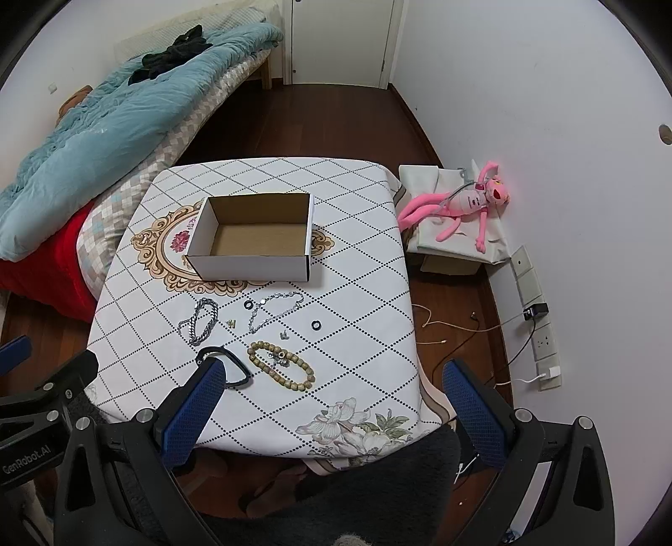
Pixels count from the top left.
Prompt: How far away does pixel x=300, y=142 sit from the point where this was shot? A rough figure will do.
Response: 1.25 metres

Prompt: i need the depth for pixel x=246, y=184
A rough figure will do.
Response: 0.47 metres

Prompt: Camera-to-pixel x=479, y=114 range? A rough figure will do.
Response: 0.73 metres

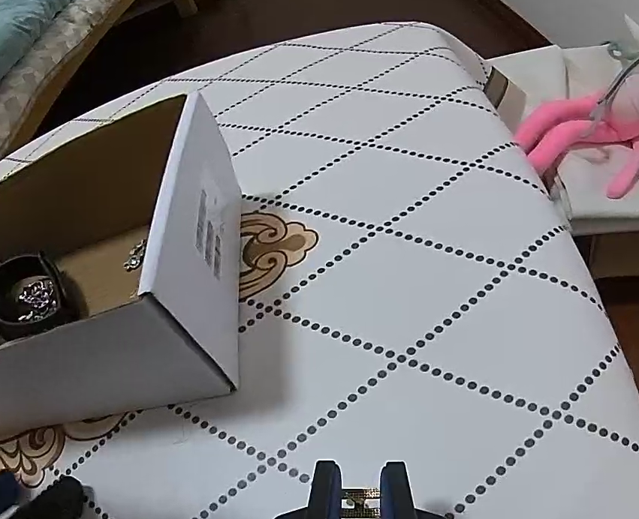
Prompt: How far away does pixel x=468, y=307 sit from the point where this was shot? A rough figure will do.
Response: 0.17 metres

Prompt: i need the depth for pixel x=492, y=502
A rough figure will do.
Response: 0.13 metres

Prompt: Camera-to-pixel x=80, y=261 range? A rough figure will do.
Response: 0.25 metres

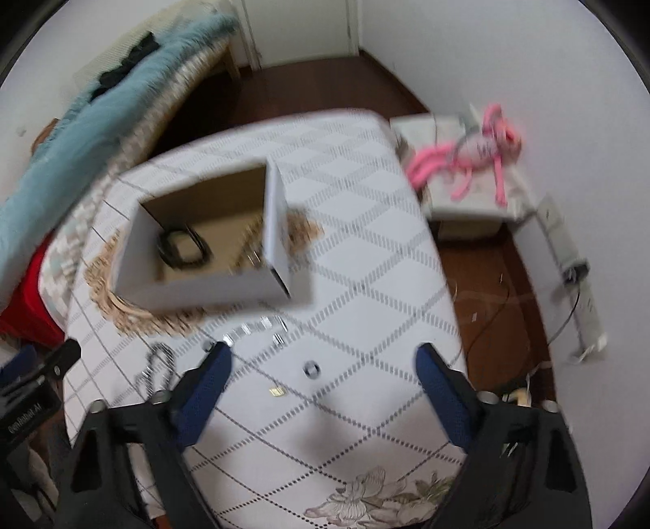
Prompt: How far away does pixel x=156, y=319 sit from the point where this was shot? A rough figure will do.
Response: 0.24 metres

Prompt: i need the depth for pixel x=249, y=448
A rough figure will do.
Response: 0.18 metres

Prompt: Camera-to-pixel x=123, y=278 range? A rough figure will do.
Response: 0.19 metres

